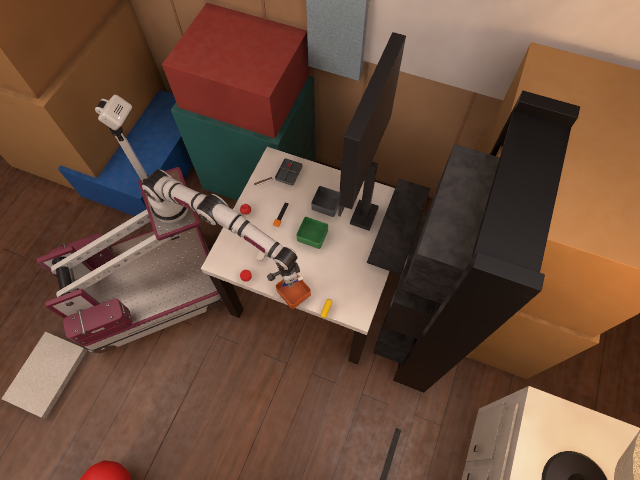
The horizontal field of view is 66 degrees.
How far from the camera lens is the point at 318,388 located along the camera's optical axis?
2.720 m

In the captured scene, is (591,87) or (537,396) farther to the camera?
(537,396)

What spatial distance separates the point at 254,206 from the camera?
2.368 metres

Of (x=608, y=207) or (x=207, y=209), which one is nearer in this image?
(x=608, y=207)

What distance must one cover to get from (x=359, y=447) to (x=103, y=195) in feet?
7.023

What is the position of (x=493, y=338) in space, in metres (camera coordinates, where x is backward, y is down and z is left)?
(-2.404, 0.482, -0.849)

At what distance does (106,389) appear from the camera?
2.723 metres

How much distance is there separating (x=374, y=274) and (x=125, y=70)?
75.35 inches

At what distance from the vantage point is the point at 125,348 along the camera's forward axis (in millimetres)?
2823

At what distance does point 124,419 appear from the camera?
2653 mm

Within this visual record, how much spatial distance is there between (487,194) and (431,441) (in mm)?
1565

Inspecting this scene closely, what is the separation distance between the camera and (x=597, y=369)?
2.758 meters

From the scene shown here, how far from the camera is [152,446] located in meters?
2.593

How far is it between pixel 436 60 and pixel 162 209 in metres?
1.426

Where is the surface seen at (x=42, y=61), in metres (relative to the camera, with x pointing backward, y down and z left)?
(-2.356, -0.856, 1.331)

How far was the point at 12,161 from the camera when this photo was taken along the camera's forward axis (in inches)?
129.29

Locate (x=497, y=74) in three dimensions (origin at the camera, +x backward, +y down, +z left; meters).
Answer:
(-2.214, -0.746, -0.800)

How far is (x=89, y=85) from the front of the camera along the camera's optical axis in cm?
263.6

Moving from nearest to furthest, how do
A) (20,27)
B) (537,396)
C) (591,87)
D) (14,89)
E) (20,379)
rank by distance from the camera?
(591,87), (537,396), (20,27), (14,89), (20,379)

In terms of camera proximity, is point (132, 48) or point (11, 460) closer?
point (11, 460)

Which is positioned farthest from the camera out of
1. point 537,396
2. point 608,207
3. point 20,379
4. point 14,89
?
point 20,379

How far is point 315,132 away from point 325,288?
4.257ft

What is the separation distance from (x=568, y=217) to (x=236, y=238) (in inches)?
54.57
